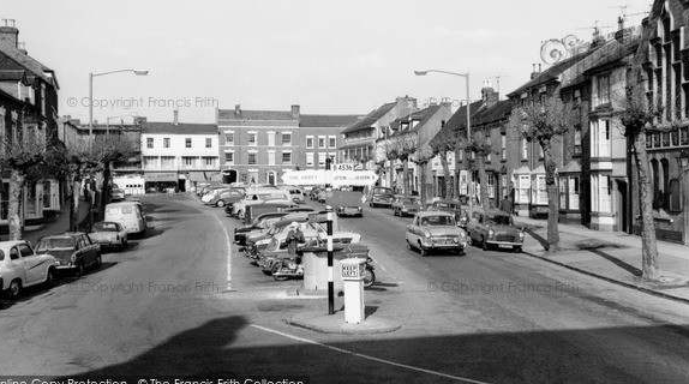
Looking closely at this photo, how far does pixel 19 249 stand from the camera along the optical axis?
21.6 meters

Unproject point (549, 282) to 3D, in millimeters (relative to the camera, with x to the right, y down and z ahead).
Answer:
(6538, 2895, 22076)

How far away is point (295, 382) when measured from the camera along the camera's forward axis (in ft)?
34.6

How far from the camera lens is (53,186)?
54272 millimetres

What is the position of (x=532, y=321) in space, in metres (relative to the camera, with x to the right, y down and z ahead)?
(4.23, 2.90, 15.55)

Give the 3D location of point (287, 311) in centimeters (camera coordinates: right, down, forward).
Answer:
(-142, 297, 1719)

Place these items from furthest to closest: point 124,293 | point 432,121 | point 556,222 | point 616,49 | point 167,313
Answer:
1. point 432,121
2. point 616,49
3. point 556,222
4. point 124,293
5. point 167,313

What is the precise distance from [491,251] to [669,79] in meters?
10.8

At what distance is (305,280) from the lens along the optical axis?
66.8 ft

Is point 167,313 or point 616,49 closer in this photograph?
point 167,313

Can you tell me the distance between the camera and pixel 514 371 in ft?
36.6

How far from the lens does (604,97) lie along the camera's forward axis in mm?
37770

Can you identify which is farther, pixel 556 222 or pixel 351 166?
pixel 556 222

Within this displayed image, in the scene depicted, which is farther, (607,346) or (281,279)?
(281,279)

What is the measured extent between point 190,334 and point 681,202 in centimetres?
2339

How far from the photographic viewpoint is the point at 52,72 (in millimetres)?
55888

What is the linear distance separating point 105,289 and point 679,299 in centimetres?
1687

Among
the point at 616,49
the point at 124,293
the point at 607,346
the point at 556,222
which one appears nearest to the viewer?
the point at 607,346

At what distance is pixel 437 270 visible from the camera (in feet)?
81.8

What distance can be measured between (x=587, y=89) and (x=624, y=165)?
6.46m

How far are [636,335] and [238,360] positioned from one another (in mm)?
8016

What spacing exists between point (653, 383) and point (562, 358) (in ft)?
6.01

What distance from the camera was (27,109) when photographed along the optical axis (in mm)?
43867
